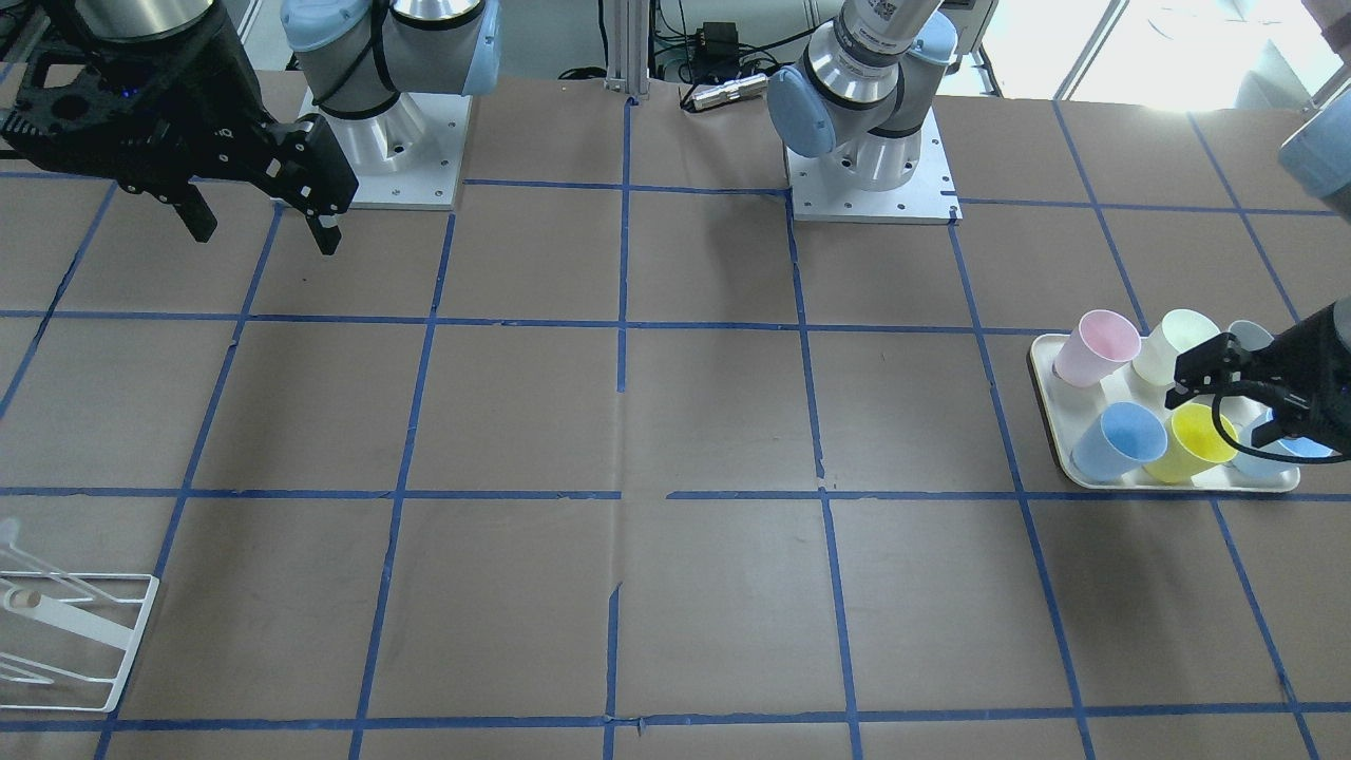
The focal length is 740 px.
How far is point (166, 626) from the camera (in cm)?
75.9
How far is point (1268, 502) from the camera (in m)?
0.883
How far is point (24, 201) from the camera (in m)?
1.028
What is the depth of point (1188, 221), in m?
1.104
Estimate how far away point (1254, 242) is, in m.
1.093
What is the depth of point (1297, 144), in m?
0.533
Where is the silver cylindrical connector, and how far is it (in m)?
(733, 89), 1.176 m
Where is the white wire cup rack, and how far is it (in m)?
(92, 627), 0.691 m
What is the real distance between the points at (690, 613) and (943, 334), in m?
0.504
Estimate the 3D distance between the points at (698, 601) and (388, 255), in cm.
62.0
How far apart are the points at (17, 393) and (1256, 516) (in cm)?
147.8
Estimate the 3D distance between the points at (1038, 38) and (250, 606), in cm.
292.4
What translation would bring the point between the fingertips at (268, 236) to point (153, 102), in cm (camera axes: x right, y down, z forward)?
1.1, -4.6, -13.2
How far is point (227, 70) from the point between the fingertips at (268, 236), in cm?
14.6
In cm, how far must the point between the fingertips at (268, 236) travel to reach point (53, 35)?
17.8
